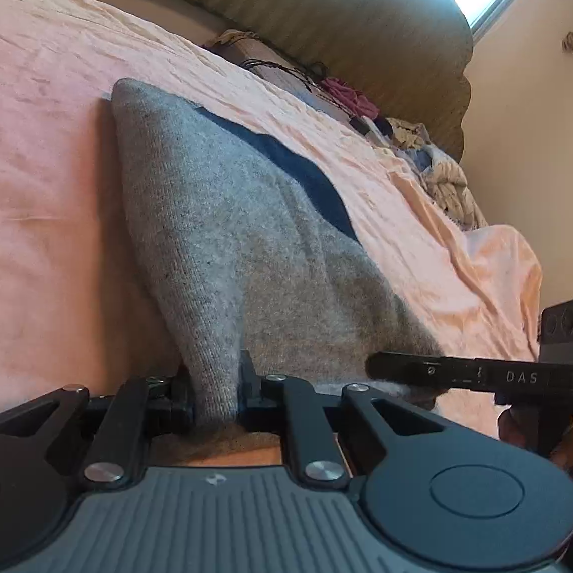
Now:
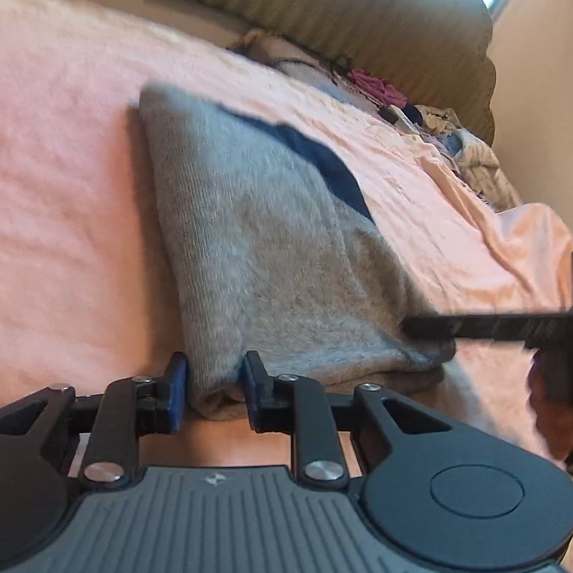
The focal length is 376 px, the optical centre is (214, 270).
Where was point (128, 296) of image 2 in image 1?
[87, 319]
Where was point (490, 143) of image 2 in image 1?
[458, 160]
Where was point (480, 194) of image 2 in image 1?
[445, 211]
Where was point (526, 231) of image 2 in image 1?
[492, 252]
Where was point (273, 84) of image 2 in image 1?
[250, 87]
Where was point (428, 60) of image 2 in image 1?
[404, 74]
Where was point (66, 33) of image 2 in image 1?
[41, 17]
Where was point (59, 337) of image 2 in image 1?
[9, 367]
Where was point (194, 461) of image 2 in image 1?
hidden
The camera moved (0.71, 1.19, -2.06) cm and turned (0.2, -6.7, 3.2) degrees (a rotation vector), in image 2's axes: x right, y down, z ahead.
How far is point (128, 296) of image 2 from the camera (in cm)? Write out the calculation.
Same point in image 1: (87, 319)
Lens distortion: too large to triangulate
Depth ≈ 18.5 cm
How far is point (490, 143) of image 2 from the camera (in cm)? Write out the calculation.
Same point in image 1: (458, 160)
Lens distortion: too large to triangulate
Depth ≈ 176.5 cm
